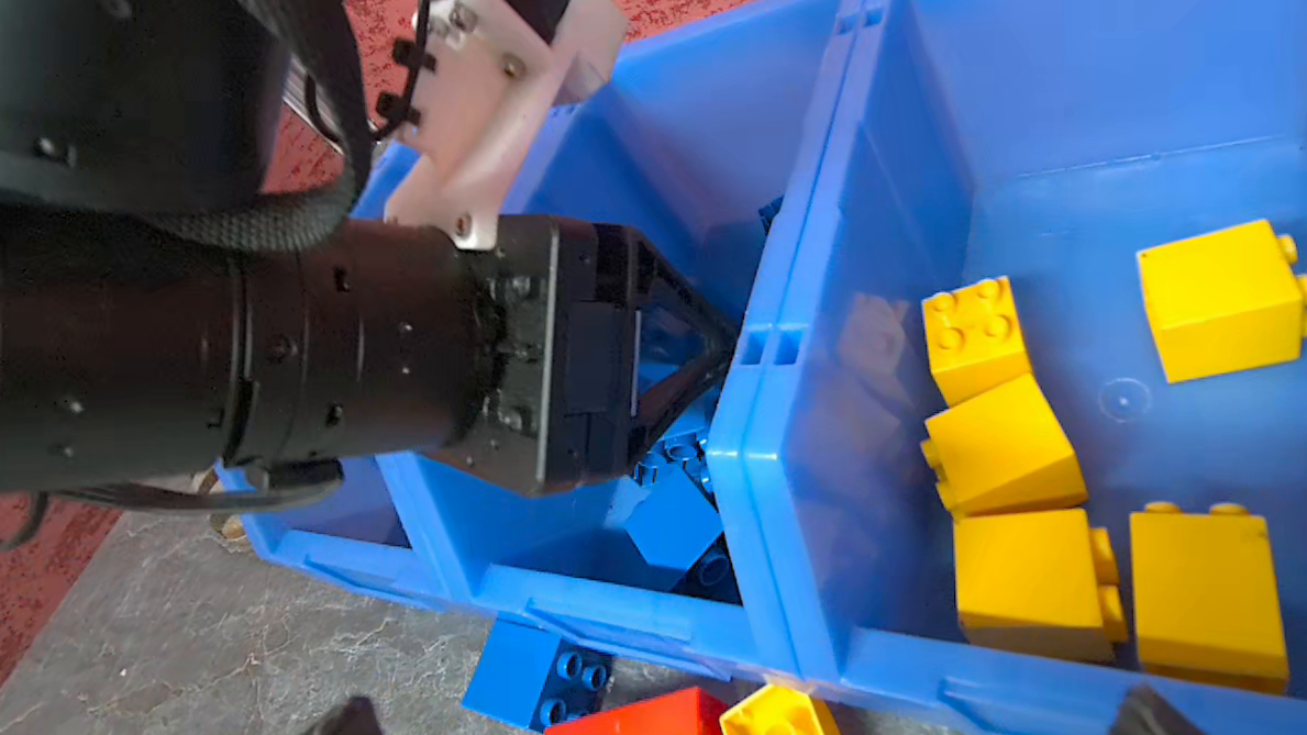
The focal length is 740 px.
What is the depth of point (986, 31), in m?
0.284
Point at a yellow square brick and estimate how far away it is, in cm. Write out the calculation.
Position in the image: (1000, 455)
Endpoints: (938, 483), (1065, 434)
Span in pixels = sqrt((1065 - 938)^2 + (483 - 434)^2) = 136 px
Actual span: about 4.2 cm
Distance from the camera = focal length * actual span / span in pixels = 740 * 4.2 / 136 = 22.9 cm
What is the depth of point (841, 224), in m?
0.224
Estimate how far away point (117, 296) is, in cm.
13.5
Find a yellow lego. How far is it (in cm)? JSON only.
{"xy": [1227, 303], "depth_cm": 23.2}
